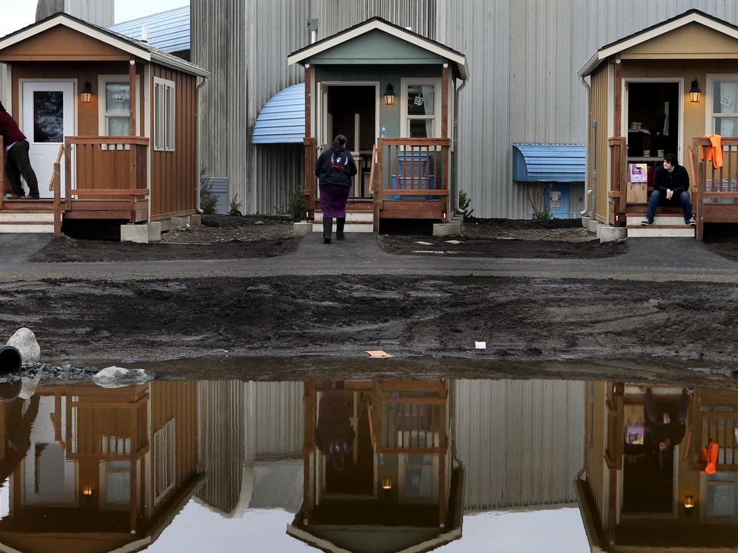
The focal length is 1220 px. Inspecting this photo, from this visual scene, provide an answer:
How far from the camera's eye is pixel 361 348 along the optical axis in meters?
11.8

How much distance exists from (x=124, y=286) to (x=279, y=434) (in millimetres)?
6659

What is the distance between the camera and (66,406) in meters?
8.94

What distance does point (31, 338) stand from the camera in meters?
11.1

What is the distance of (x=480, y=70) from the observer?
1133 inches

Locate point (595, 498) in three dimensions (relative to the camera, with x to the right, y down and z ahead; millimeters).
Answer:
(1212, 1184, 6532)

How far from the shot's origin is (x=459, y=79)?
2681cm

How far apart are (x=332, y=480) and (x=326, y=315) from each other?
20.6ft

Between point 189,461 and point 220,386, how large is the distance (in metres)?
2.57

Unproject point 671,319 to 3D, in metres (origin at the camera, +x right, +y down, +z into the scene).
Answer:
(3.16, 0.45, 12.78)

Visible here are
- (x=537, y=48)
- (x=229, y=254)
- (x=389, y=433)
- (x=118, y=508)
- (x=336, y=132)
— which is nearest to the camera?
(x=118, y=508)

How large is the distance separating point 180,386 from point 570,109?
20865 millimetres

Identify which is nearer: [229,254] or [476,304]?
[476,304]

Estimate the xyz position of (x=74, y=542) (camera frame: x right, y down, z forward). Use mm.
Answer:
(-1377, 1243, 5722)

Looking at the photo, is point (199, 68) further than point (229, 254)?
Yes

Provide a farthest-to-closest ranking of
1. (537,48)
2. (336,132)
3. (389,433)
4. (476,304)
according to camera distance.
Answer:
(537,48)
(336,132)
(476,304)
(389,433)

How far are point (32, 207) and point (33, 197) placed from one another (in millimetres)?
665

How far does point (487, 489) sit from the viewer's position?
6686 mm

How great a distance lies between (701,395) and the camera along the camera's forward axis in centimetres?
942

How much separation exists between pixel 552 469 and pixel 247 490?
1.80 m

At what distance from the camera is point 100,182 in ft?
68.3

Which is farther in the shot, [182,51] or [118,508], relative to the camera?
[182,51]

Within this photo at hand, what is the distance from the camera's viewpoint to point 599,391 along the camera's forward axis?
9644mm
